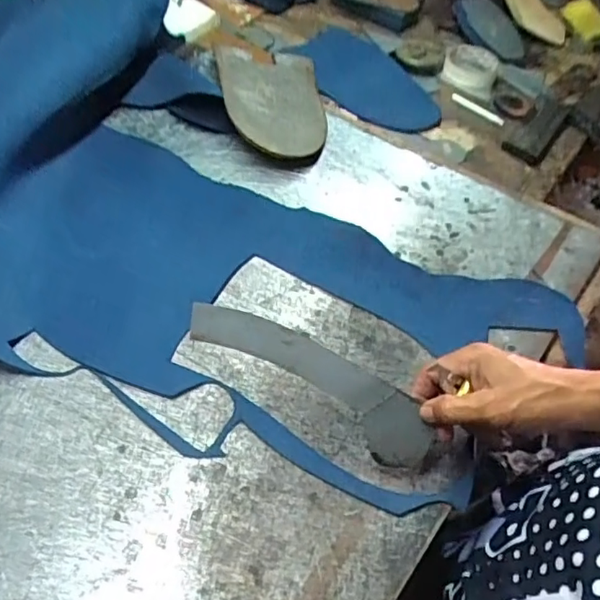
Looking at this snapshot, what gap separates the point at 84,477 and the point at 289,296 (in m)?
0.254

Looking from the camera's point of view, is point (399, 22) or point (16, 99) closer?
point (16, 99)

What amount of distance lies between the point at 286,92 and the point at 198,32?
0.205 metres

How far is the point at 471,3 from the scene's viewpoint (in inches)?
37.09

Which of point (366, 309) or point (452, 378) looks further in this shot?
point (366, 309)

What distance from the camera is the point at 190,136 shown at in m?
0.732

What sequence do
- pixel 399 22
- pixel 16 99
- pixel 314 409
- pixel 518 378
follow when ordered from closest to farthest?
pixel 518 378, pixel 314 409, pixel 16 99, pixel 399 22

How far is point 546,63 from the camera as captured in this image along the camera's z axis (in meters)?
0.997

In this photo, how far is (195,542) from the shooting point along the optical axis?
1.469 feet

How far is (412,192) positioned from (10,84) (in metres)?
0.491

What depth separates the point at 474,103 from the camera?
0.859 meters

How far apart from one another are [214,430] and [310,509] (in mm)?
108

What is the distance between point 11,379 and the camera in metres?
0.521

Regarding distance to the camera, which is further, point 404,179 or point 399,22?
point 399,22

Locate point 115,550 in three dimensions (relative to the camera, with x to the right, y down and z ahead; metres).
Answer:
(-0.143, 0.193, 0.441)

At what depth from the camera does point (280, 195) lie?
676 millimetres

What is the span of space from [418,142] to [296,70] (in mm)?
220

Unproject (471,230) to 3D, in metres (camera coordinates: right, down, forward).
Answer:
(0.199, -0.081, 0.662)

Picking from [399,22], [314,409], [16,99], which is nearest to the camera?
[314,409]

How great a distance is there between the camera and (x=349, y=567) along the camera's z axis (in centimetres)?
44.2

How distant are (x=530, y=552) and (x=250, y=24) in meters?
0.874

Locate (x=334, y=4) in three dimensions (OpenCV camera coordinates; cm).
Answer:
(5.9, -50.1, 97.0)

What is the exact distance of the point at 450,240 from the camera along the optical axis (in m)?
0.656
